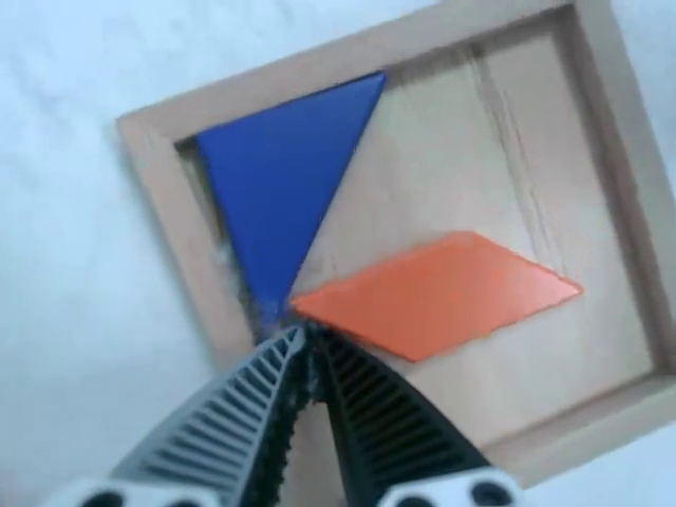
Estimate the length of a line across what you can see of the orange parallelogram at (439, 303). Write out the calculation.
Physical size ≈ 3.0 cm
Endpoints: (416, 246), (457, 346)
Size in pixels = sqrt((457 - 416)^2 + (346 - 246)^2) = 108 px
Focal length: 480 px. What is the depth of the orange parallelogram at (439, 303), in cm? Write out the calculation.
Distance from the camera = focal length * physical size / size in pixels = 480 * 3.0 / 108 = 13.3 cm
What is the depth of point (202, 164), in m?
0.129
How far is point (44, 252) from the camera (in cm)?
12.6
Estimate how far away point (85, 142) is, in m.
0.125
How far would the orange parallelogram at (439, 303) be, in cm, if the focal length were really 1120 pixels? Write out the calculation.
Distance from the camera = focal length * physical size / size in pixels = 1120 * 3.0 / 108 = 31.1 cm
